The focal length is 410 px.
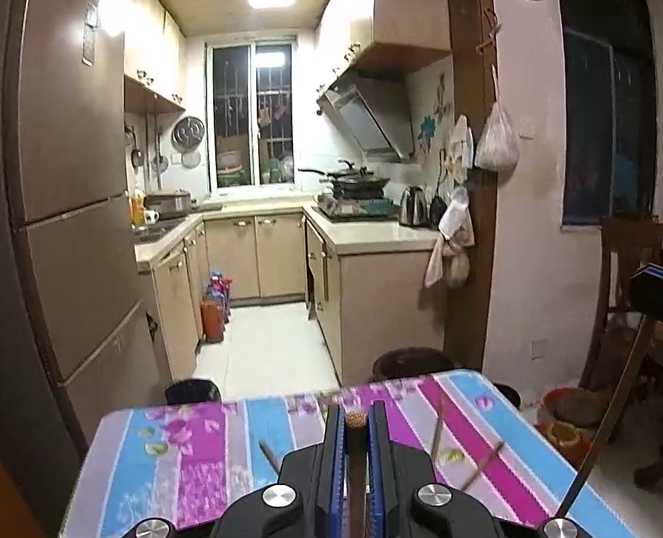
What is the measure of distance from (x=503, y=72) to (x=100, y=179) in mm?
1431

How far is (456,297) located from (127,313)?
136.9cm

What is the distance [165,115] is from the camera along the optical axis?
314.9 centimetres

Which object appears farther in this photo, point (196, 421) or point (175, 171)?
point (175, 171)

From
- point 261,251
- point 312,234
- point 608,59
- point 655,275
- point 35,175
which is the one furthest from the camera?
point 261,251

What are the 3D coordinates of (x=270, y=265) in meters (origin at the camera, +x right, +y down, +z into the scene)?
(-0.480, -0.029, 3.236)

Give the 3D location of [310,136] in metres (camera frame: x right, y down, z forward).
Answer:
(-0.194, -1.161, 3.486)

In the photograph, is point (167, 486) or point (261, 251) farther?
point (261, 251)

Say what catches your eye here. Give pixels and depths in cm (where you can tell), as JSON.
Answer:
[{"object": "wooden chair", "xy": [623, 279]}, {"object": "floral tablecloth", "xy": [491, 435], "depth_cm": 61.2}, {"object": "brown chopstick", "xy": [355, 527]}, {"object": "fridge", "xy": [40, 185], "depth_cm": 69.8}]

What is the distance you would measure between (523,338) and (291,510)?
1869 mm

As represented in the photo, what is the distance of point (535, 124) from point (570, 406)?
124.7 cm

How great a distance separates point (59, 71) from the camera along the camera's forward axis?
2.343 feet

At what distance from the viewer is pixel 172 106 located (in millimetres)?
2893

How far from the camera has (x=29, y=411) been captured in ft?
2.45

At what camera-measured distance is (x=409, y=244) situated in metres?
1.79

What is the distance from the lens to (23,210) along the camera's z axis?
0.65 meters

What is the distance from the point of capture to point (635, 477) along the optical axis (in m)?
1.17

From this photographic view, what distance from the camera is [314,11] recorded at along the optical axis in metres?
2.72
